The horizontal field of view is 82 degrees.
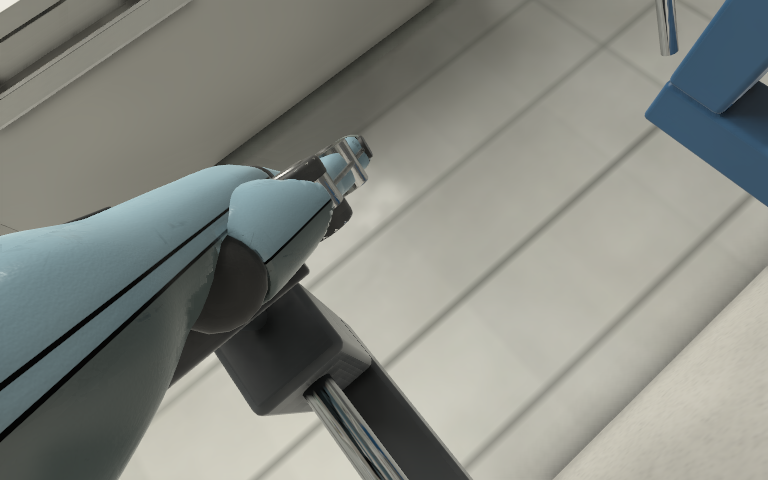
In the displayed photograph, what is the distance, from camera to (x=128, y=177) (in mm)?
617

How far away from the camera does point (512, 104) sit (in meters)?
0.683

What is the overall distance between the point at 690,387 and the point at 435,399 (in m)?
0.269

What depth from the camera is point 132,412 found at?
65 millimetres

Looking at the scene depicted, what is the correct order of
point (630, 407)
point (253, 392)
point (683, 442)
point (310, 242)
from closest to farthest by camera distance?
point (310, 242) < point (253, 392) < point (683, 442) < point (630, 407)

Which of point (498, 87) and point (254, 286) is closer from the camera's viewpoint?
point (254, 286)

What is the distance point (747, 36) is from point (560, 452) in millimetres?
446

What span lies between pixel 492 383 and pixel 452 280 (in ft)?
0.459

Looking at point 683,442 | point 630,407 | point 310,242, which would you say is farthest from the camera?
point 630,407

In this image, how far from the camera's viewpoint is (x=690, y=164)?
61.7cm

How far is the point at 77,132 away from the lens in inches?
20.58

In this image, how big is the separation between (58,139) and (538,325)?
0.622m

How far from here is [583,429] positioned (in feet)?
1.708

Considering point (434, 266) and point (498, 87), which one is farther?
point (498, 87)

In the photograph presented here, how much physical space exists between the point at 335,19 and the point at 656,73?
1.619ft

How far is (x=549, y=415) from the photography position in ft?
1.738

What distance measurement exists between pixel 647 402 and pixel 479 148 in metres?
0.391

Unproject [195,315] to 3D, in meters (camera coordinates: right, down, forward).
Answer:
(-0.039, 0.015, 0.091)

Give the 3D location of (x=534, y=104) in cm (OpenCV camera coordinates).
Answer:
(23.1, -20.8, 67.8)

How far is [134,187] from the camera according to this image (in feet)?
2.090

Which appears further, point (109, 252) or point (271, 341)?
point (271, 341)

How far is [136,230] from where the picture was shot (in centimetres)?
8.2

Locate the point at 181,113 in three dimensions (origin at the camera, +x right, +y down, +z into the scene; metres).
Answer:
(-0.275, -0.172, 0.599)
